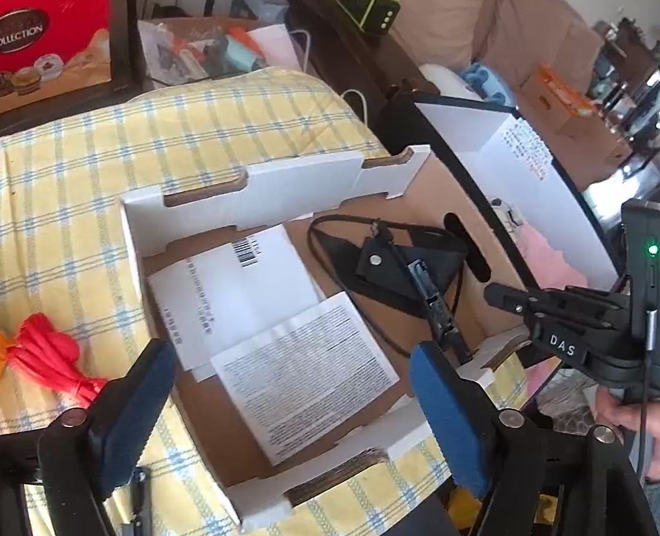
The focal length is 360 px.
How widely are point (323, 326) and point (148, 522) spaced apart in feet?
0.547

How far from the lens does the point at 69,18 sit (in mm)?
337

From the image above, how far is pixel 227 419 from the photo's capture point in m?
0.190

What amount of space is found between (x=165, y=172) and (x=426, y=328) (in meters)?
0.239

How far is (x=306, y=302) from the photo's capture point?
0.790 feet

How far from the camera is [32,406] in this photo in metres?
0.147

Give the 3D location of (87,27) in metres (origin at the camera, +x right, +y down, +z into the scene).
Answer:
(-0.370, -0.377, 0.373)

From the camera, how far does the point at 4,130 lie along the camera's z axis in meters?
0.376

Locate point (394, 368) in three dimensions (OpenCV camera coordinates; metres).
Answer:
(0.046, 0.071, 0.245)

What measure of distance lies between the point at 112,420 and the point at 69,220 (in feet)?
0.680

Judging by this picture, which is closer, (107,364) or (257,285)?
(107,364)

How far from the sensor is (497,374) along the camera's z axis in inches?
11.02

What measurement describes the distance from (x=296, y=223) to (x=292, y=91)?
170mm

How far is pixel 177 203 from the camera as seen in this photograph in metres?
0.190

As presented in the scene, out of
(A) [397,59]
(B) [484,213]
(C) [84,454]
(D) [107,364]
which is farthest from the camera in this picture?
(A) [397,59]

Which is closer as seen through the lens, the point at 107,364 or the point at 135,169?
the point at 107,364

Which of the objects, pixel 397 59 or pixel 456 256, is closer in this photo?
pixel 456 256

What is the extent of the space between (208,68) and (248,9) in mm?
374

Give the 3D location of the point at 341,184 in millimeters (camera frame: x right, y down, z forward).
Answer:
(9, -63, 265)

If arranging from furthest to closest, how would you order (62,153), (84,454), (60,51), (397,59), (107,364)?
1. (397,59)
2. (60,51)
3. (62,153)
4. (107,364)
5. (84,454)

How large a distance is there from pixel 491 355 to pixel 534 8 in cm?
146.9

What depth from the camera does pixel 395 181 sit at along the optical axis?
0.994 ft

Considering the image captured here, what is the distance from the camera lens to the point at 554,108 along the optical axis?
1.112 meters
